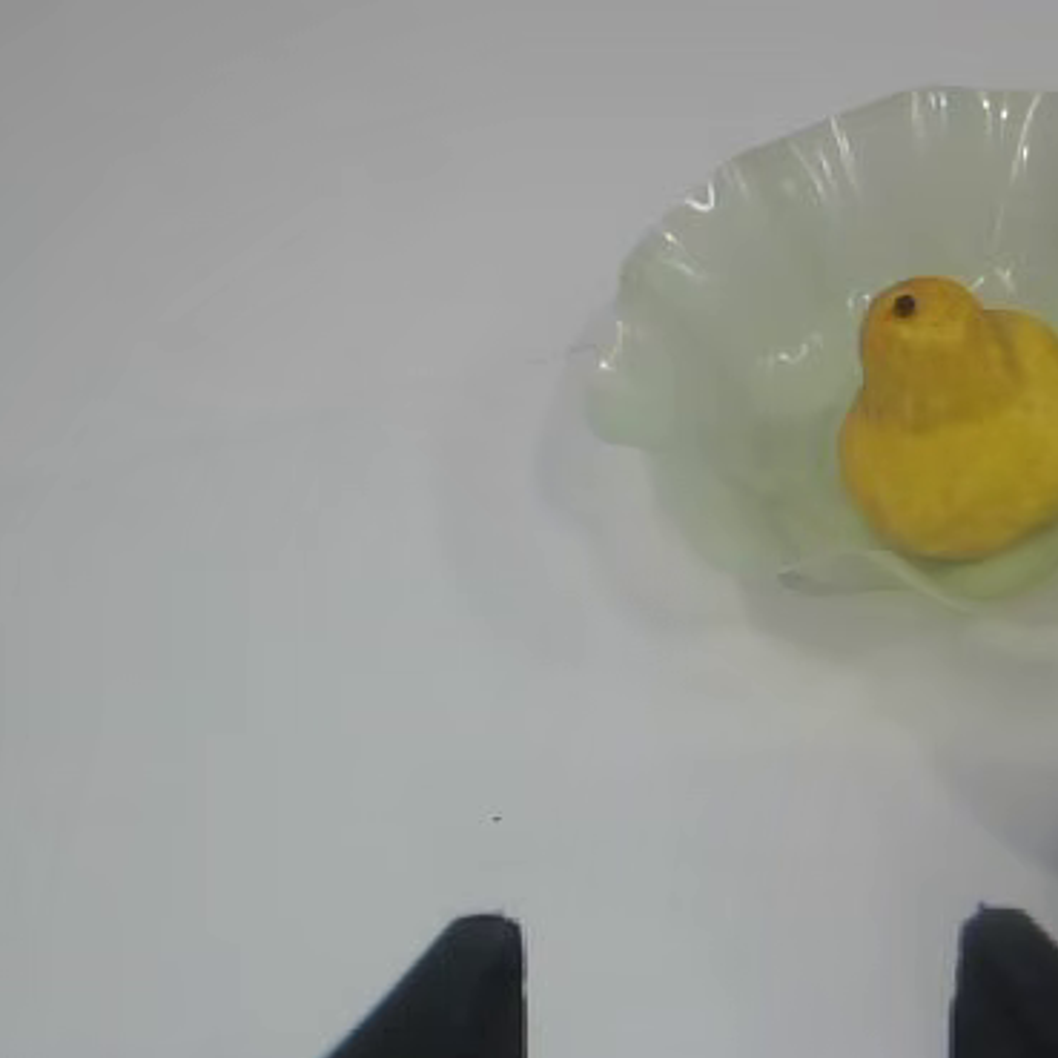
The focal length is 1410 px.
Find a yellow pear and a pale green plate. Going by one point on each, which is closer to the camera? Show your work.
Yellow pear: at (967, 431), depth ≈ 38.2 cm
Pale green plate: at (712, 256), depth ≈ 46.5 cm
Depths: 38.2 < 46.5
Answer: yellow pear
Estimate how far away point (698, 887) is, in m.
0.377
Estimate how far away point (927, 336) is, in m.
0.366
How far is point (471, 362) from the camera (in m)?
0.522
